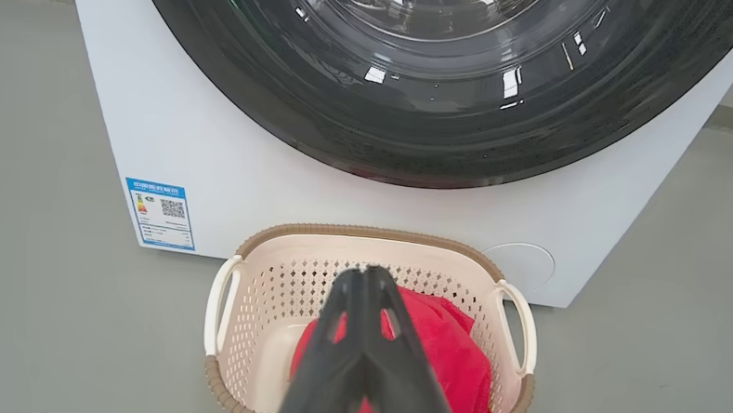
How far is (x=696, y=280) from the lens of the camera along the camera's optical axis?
703mm

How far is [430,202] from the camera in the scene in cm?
49.2

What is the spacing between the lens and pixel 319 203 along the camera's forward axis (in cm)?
50.2

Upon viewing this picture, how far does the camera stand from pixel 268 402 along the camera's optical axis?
46.1cm

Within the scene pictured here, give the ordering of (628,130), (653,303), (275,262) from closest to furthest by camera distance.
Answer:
(628,130) < (275,262) < (653,303)

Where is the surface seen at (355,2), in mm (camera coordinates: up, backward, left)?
(169, -376, 9)

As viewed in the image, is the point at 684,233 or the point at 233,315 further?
the point at 684,233

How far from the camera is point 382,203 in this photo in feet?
1.627

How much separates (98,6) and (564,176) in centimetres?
45.1

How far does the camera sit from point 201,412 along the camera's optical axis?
1.510 ft

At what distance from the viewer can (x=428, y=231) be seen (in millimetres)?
520

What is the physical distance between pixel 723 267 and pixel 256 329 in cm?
75.6

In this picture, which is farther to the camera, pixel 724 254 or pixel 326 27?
pixel 724 254

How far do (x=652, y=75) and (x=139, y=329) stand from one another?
0.557 m

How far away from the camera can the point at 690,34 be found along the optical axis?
315 millimetres

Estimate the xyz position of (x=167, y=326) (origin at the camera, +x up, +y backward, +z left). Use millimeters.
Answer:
(-138, -521, 226)

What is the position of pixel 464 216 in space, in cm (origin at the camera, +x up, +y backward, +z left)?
(-1.2, -50.4, -10.9)

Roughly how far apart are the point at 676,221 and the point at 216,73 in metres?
0.832

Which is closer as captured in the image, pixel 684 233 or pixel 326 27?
pixel 326 27

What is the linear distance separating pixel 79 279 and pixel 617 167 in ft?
2.023

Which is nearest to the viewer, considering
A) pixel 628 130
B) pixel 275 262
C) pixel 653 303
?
pixel 628 130

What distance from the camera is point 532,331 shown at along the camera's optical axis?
406 millimetres

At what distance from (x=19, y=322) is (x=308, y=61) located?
0.432 meters
